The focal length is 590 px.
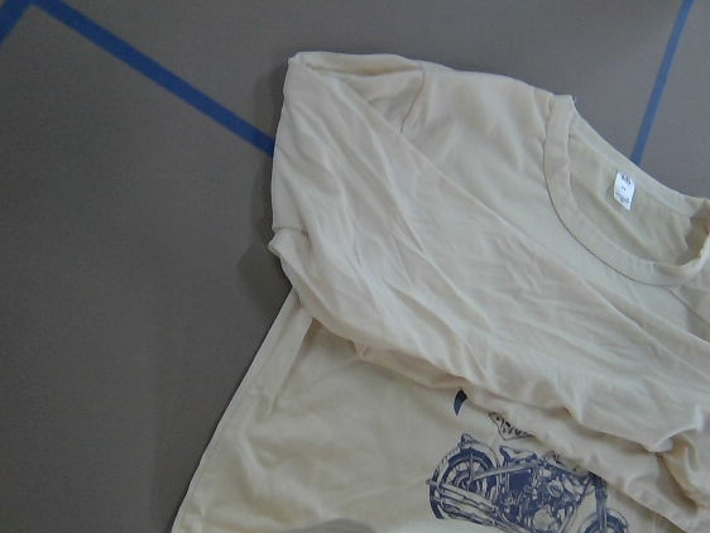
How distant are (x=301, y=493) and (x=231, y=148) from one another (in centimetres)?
19.8

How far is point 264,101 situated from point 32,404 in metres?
0.20

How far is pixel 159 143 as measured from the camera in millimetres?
318

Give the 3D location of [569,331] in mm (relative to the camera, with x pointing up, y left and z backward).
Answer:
(-45, -149, -412)

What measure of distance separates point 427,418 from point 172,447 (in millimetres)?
153

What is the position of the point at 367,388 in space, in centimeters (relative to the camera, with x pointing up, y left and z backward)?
(-7.3, -0.7, -35.1)

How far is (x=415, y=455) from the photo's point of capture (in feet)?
1.18

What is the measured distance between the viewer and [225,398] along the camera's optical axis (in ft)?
1.04

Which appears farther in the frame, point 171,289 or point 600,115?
point 600,115

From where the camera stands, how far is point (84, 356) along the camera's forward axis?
0.952 feet

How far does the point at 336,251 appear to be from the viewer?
1.146 feet

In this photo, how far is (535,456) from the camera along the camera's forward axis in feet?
1.30

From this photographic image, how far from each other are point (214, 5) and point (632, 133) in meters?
0.33

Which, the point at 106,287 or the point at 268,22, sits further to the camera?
the point at 268,22

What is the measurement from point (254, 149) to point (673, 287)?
0.34 m

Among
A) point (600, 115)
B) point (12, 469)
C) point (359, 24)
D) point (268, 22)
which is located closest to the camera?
point (12, 469)

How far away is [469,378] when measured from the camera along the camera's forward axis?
1.206 ft

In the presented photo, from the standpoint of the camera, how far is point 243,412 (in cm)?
31.9

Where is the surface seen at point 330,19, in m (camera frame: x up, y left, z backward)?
(0.155, 0.016, -0.370)

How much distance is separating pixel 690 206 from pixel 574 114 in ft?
0.43

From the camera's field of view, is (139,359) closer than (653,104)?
Yes

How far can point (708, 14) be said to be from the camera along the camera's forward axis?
1.730ft

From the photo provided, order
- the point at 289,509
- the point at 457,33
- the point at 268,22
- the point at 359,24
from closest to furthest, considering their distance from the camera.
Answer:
the point at 289,509
the point at 268,22
the point at 359,24
the point at 457,33
